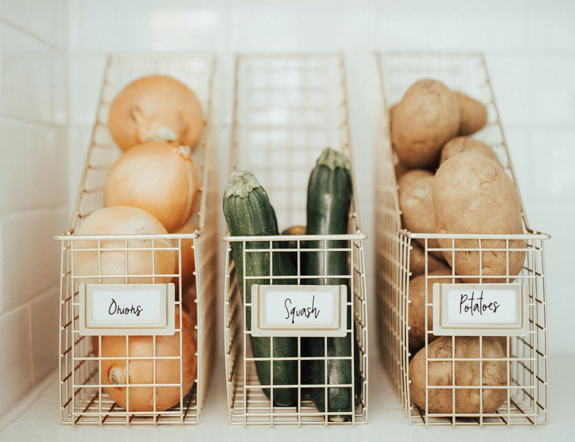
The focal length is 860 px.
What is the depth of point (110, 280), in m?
0.772
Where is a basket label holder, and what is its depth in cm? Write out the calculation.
Location: (480, 309)
Edge pixels: (433, 309), (528, 311)
Span in pixels = √((528 − 433)² + (311 − 309)²) = 95 px
True span ≈ 8.4 cm
Depth = focal length × true span / span in pixels = 860 × 8.4 / 95 = 76.0 cm
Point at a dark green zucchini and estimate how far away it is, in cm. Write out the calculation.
Location: (331, 263)
Edge pixels: (327, 148), (334, 419)
Span in pixels = √((334 − 327)² + (419 − 148)²) = 271 px
True span ≈ 26.3 cm
Depth = focal length × true span / span in pixels = 860 × 26.3 / 271 = 83.5 cm
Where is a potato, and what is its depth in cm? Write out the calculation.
Location: (477, 214)
Edge pixels: (462, 153), (497, 282)
Span in pixels = √((497 − 462)² + (282 − 153)²) = 134 px
True span ≈ 12.0 cm
Depth = focal length × true span / span in pixels = 860 × 12.0 / 134 = 77.0 cm
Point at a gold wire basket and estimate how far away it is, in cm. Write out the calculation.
Location: (401, 247)
Edge pixels: (413, 54), (485, 423)
Span in pixels = √((485 − 413)² + (423 − 54)²) = 376 px
True span ≈ 38.9 cm
Depth = focal length × true span / span in pixels = 860 × 38.9 / 376 = 89.0 cm
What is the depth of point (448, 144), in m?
0.869
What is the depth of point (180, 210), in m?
0.850
